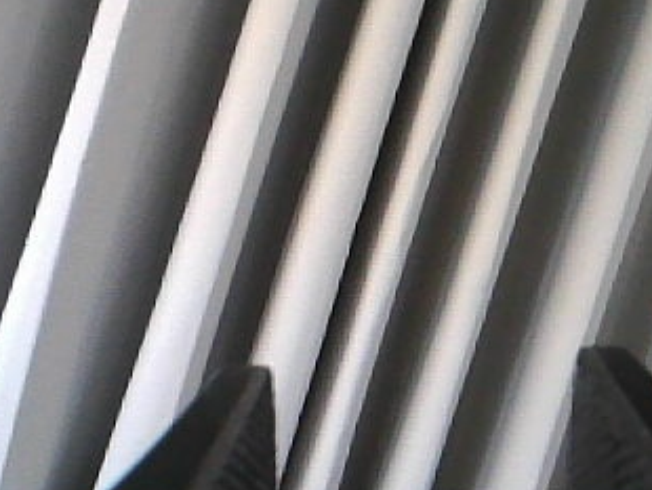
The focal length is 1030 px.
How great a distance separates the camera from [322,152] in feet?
2.681

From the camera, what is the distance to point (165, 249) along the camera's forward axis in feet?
2.888

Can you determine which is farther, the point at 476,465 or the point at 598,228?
the point at 476,465

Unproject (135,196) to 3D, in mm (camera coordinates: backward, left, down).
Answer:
(-846, 151, -39)

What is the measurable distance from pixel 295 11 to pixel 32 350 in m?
0.327

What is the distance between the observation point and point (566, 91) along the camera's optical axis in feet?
2.661

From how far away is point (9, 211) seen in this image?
87.2 cm

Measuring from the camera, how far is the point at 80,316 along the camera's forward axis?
84.8cm

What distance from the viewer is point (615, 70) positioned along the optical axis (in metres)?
0.787

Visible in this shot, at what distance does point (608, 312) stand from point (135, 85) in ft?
1.355

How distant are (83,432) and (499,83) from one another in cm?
44.1

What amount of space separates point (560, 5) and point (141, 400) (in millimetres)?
453

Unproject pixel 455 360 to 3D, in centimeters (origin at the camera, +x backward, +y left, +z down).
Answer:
(-82.6, -10.3, 9.2)

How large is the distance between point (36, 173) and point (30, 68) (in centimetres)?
8.8

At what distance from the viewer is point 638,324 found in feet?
2.765

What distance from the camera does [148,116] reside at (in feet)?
2.721

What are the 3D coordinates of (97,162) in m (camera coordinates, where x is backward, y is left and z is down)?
(-0.813, 0.173, -0.064)

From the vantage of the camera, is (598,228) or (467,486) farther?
(467,486)

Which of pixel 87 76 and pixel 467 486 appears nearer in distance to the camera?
pixel 87 76

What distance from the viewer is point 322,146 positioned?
2.685 feet

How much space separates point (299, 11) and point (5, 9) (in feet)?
0.734
